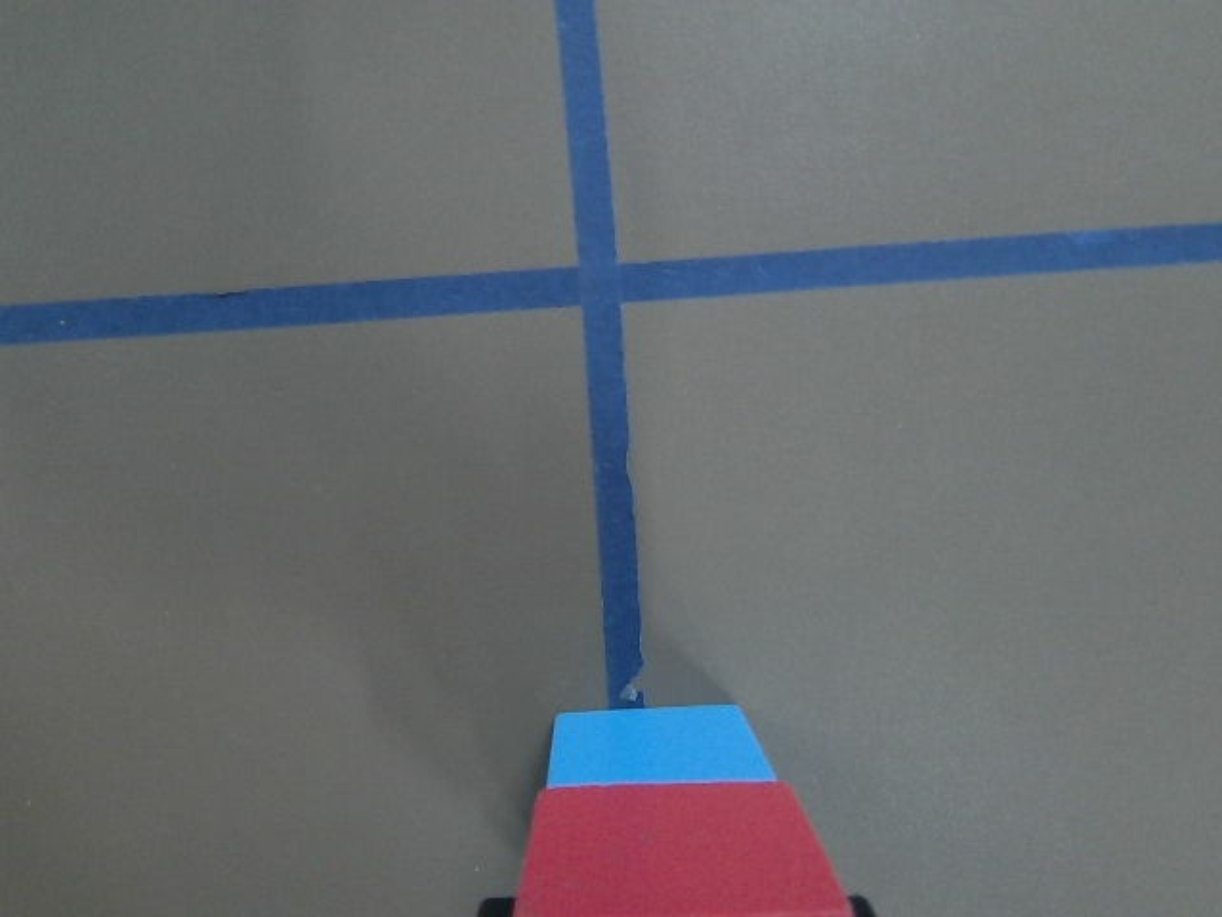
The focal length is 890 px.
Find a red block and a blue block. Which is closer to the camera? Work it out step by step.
Red block: pixel (678, 849), depth ≈ 14.9 cm
Blue block: pixel (659, 747), depth ≈ 19.9 cm
Comparison: 14.9 < 19.9
Closer to the camera: red block
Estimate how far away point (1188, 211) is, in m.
0.23
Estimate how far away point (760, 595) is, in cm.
23.1
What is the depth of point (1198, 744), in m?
0.23
